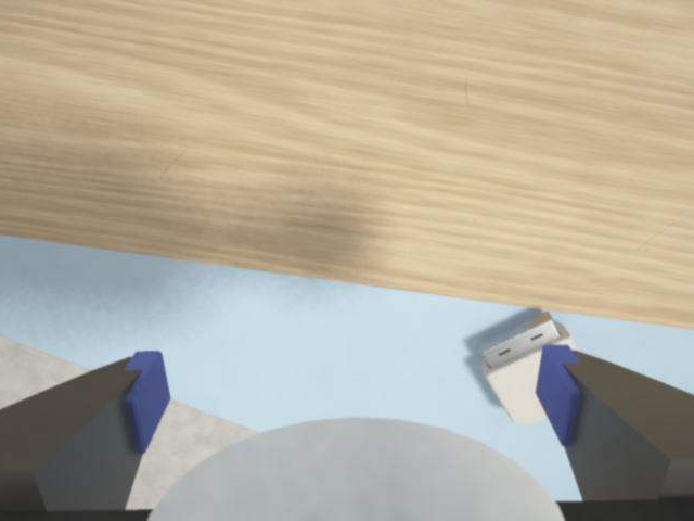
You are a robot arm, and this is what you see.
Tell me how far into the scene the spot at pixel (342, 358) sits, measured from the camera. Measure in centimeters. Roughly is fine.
approx. 22 cm
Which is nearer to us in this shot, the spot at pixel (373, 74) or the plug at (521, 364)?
the spot at pixel (373, 74)
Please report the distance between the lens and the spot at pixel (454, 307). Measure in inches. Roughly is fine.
approx. 8 in
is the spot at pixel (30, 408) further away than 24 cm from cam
no
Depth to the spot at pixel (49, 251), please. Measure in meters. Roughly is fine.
approx. 0.20 m
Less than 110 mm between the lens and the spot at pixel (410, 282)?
no
